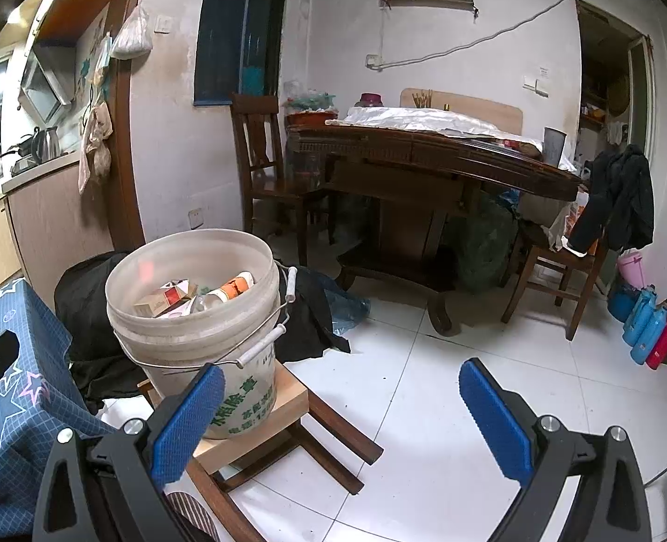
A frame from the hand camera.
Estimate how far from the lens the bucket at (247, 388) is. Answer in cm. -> 33.9
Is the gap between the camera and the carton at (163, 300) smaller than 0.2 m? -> No
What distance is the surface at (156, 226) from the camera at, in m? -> 1.056
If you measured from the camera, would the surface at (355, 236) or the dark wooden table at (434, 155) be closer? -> dark wooden table at (434, 155)
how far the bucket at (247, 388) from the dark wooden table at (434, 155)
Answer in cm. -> 56.3
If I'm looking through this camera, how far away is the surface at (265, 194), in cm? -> 141.1
